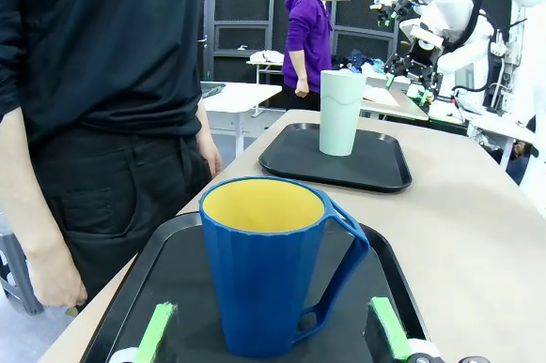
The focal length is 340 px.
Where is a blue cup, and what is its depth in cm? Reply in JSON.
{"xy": [266, 242], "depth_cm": 16.9}
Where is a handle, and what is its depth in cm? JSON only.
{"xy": [360, 247], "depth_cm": 21.3}
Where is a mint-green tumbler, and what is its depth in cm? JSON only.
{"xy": [343, 88], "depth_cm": 57.3}
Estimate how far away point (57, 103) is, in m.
0.330
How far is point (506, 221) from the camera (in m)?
0.457
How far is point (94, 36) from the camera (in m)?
0.324
